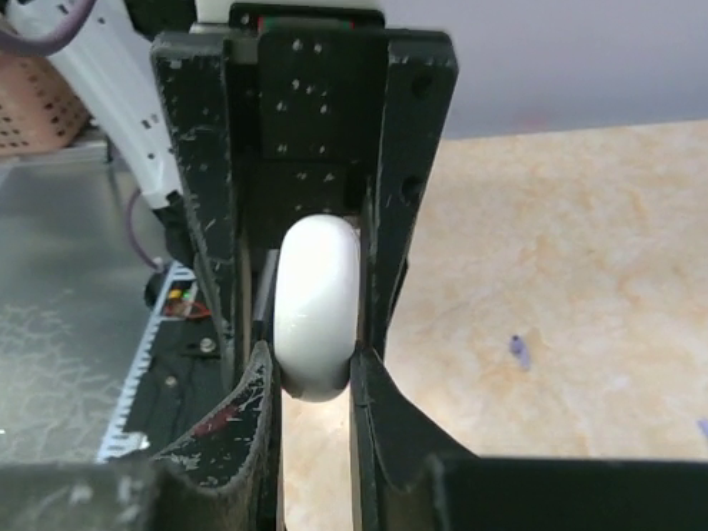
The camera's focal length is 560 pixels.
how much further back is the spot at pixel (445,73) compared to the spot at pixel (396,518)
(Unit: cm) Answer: Approximately 11.9 cm
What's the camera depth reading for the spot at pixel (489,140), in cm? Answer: Approximately 73.2 cm
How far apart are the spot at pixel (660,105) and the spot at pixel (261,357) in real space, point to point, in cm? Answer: Approximately 79.7 cm
